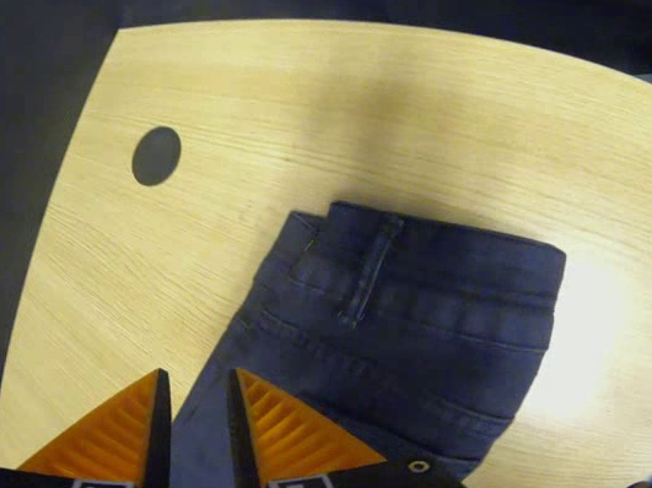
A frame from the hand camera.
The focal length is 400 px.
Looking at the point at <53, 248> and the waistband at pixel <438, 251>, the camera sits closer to the waistband at pixel <438, 251>.
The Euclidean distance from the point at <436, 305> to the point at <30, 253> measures 38.3 centimetres.
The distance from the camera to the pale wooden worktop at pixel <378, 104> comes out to 24.0 centimetres.
